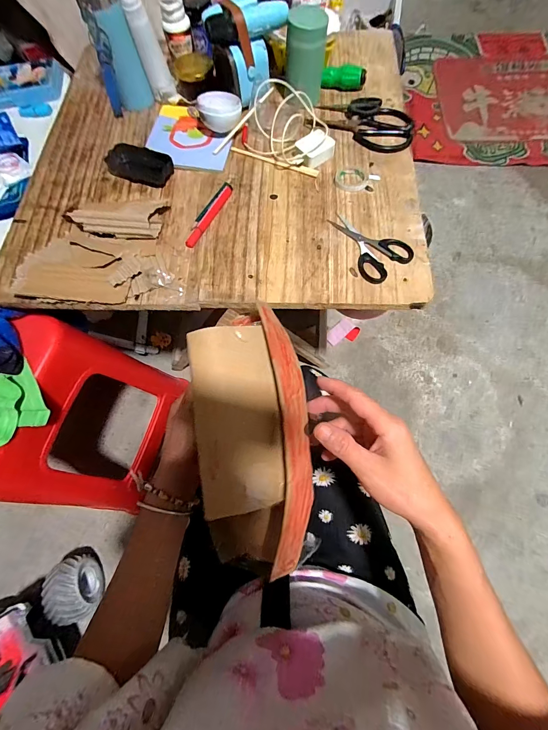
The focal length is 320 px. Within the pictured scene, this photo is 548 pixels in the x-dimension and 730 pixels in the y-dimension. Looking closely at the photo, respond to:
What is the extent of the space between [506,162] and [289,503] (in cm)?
172.5

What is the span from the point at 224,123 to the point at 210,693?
0.72 meters

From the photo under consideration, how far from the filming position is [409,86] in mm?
1498

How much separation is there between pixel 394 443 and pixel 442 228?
1.22 m

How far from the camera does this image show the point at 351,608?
0.38m

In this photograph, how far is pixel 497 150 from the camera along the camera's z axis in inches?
53.05

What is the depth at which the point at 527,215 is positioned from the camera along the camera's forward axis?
1.22 meters

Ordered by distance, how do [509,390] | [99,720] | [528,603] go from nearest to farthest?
[99,720] → [528,603] → [509,390]

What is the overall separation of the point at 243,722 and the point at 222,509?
0.14m

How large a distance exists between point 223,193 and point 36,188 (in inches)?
13.38

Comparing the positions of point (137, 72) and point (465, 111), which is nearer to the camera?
point (137, 72)

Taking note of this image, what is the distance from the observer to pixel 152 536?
0.33 metres

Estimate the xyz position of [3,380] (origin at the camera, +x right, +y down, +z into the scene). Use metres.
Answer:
(-0.408, 0.023, 0.480)

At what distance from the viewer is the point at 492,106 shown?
4.722ft

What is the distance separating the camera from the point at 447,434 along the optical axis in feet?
2.99

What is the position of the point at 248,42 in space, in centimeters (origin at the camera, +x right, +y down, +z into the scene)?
(-4.2, -52.9, 52.0)

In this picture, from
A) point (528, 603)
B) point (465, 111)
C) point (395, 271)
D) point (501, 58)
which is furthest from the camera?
point (501, 58)

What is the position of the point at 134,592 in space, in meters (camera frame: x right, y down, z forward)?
(-0.137, 0.223, 0.311)

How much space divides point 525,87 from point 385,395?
1736mm

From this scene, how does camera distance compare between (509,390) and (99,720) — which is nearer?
(99,720)

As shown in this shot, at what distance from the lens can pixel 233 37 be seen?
50.9 centimetres

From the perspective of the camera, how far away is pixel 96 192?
21.77 inches

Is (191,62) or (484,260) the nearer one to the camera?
(191,62)
